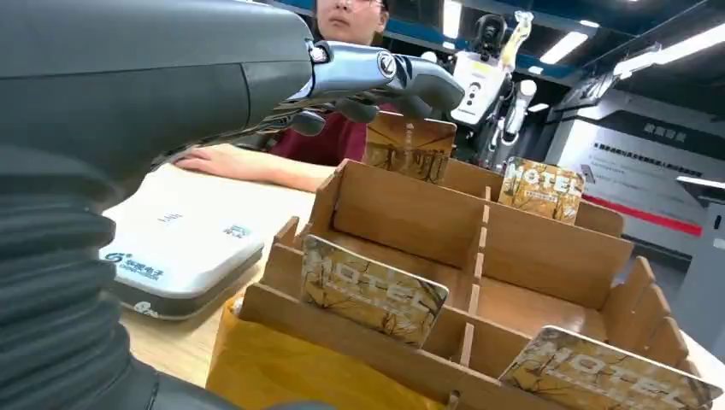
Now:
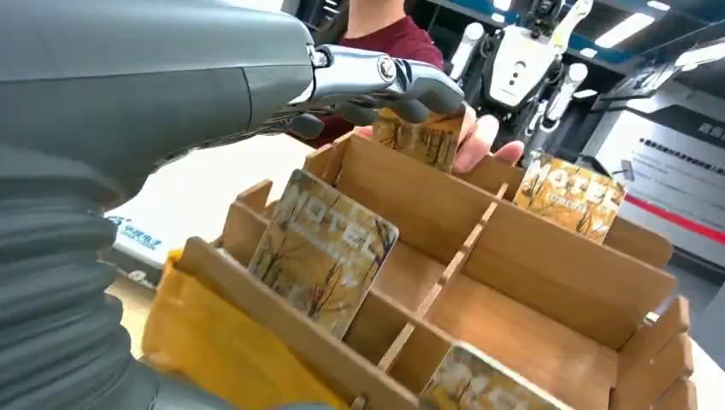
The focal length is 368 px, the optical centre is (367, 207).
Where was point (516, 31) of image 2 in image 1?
[467, 55]
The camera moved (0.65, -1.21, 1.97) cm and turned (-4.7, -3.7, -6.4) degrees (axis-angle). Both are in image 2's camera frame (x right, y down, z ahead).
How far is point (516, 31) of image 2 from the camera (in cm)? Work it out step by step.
In image 1: (467, 55)
Lens distortion: small
With the camera's turn undone = (467, 55) rotated by (4.7, 3.7, 6.4) degrees = (517, 29)
Disparity in y = 29 − 31 = -2 px, too small to triangulate
Estimated depth ≈ 153.3 cm
